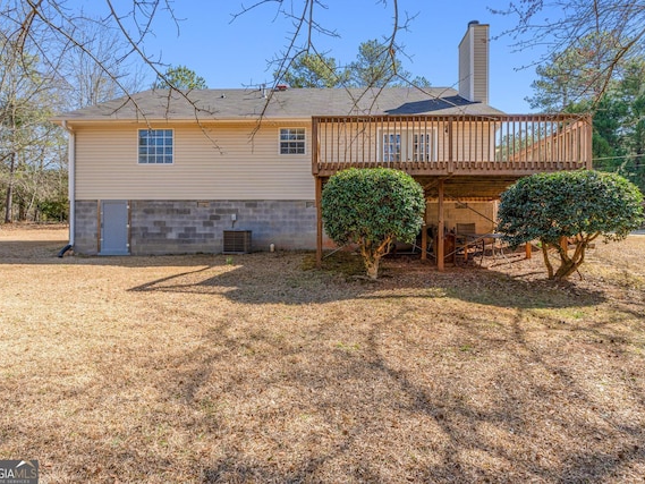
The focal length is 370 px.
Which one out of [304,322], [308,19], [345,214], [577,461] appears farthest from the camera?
[345,214]

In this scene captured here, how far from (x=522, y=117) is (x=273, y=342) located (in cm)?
630

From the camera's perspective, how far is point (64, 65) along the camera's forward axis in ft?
9.20

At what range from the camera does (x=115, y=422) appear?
245cm

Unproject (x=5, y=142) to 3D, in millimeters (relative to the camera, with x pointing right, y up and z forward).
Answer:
(-17611, 5539, 21031)

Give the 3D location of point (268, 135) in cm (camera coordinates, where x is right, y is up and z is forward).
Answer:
(-153, 300, 1054)

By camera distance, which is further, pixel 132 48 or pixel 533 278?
pixel 533 278

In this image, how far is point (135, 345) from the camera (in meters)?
3.81

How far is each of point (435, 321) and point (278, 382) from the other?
2356 millimetres

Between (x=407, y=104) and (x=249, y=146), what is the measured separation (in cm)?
489

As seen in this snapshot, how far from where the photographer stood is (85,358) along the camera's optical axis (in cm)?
345

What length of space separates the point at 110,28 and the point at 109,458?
262 centimetres

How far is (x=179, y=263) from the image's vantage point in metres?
9.18

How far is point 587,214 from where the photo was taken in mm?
5548

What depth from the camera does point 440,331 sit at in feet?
13.8

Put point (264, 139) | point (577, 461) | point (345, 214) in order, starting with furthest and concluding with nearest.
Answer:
point (264, 139) → point (345, 214) → point (577, 461)

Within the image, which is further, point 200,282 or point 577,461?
point 200,282

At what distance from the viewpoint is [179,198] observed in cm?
1071

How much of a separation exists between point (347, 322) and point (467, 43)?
10984mm

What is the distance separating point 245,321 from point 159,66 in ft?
9.86

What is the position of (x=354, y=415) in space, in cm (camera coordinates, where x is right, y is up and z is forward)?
(22, -118, 253)

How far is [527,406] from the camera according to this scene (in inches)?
104

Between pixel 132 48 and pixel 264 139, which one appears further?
pixel 264 139
